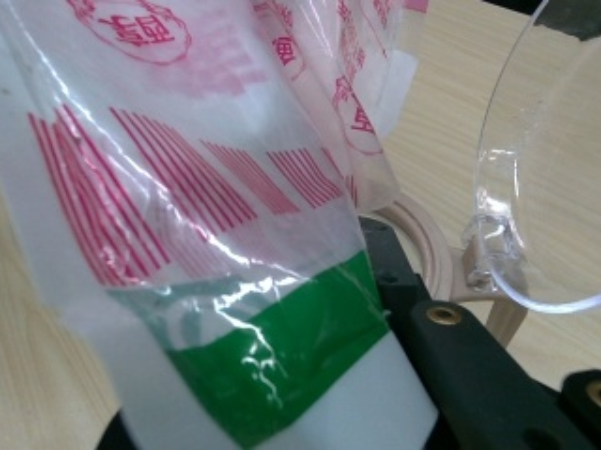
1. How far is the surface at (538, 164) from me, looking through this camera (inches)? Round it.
approximately 5 in
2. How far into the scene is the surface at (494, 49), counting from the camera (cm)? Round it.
approximately 39 cm
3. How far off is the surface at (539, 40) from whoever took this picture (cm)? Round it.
approximately 11 cm
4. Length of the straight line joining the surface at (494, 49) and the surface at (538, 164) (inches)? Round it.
approximately 13 in
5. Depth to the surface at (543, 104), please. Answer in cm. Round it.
approximately 12 cm
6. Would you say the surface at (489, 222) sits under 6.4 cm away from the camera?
no
